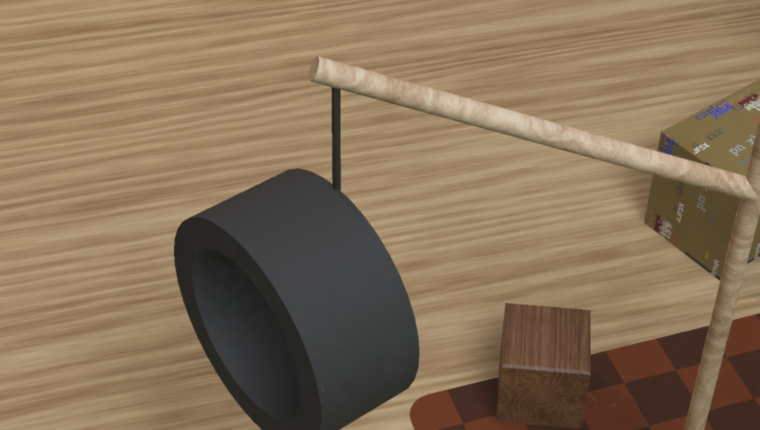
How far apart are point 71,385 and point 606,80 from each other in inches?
17.83

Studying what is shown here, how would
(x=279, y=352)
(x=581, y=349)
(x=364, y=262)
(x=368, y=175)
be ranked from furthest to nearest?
1. (x=368, y=175)
2. (x=581, y=349)
3. (x=279, y=352)
4. (x=364, y=262)

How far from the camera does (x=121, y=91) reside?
3.456ft

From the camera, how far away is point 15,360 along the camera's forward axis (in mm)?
864

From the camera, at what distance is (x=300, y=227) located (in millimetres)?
559

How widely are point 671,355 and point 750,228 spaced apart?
270mm

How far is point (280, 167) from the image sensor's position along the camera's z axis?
995 millimetres

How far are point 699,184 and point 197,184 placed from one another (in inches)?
18.10

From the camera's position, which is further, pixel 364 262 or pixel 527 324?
pixel 527 324

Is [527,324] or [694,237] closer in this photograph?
[527,324]

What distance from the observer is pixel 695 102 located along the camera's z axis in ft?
3.457

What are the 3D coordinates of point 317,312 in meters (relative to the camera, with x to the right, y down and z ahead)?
(-0.023, 0.036, 0.547)

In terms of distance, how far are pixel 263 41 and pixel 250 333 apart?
0.506 meters

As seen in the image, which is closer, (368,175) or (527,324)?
(527,324)

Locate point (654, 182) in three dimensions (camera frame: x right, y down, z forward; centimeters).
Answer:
(17.4, -2.1, 93.2)

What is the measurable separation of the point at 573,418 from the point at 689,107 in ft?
1.033

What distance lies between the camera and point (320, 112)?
1.039m

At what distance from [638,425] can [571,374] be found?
0.063 meters

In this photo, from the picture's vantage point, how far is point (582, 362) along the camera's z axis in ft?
2.637

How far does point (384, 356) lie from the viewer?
0.565m

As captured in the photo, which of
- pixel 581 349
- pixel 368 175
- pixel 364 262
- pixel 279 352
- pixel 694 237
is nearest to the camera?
pixel 364 262

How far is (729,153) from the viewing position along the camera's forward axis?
0.891 m

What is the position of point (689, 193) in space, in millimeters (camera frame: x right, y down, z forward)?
(191, -14, 909)
